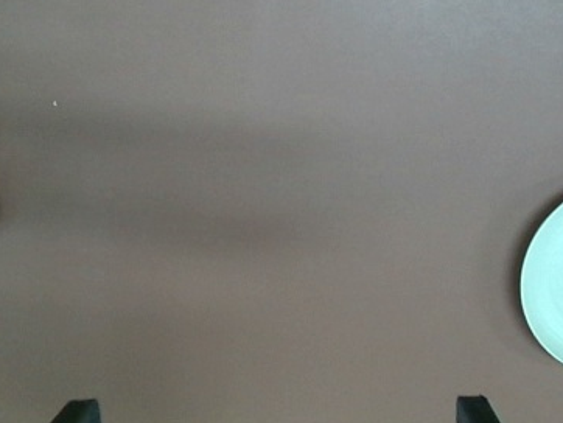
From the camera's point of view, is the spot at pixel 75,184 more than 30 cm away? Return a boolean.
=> true
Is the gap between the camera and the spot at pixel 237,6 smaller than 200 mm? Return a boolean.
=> false
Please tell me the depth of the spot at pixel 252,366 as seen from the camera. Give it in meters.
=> 0.697 m
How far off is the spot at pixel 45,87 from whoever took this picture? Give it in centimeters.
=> 64.1 cm
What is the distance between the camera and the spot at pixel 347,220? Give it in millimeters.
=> 638 mm
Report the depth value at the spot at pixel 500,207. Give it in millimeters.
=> 614 mm
